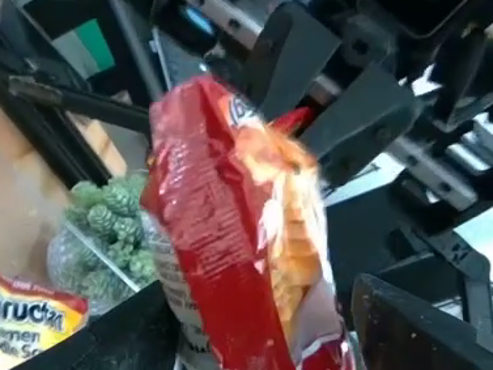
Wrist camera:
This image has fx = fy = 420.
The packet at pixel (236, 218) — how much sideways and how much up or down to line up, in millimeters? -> 8 mm to the left, 32 mm up.
